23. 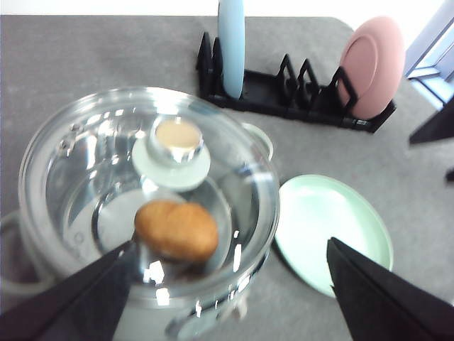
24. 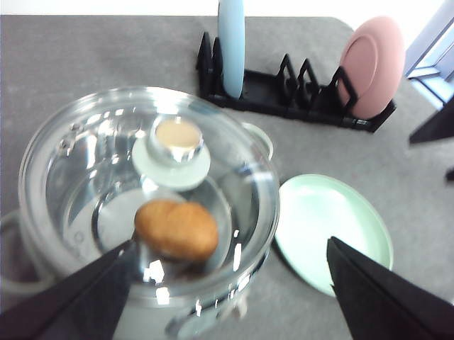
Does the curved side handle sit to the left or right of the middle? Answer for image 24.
left
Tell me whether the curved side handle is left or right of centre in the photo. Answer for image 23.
left
